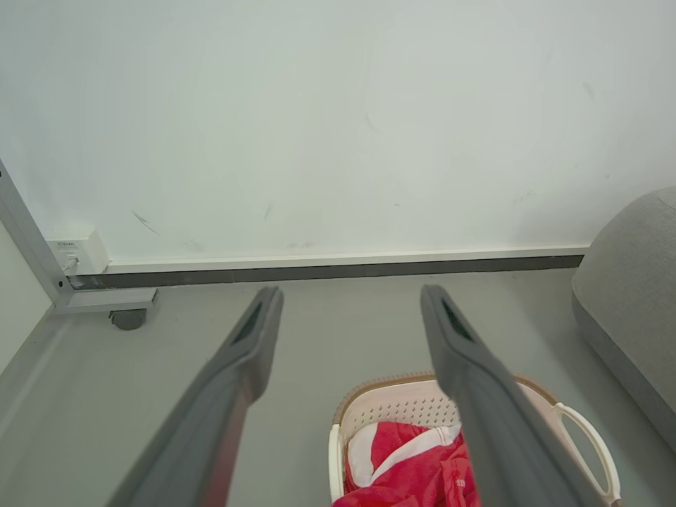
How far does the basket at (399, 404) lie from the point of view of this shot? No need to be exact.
47 centimeters.
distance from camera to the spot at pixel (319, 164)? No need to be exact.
71 centimeters.
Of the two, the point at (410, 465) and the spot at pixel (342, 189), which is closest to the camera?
The point at (410, 465).
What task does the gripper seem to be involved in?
It seems to be approaching a basket of red and white fabric, perhaps to pick up the basket or something in it.
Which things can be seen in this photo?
A basket holding red and white fabric, two gripper fingers, a rounded grey piece of furniture, a white wall box and a caster wheel on a frame are in view.
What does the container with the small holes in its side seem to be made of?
It seems to be made of plastic.
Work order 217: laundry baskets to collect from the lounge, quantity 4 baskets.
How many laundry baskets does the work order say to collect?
4 baskets
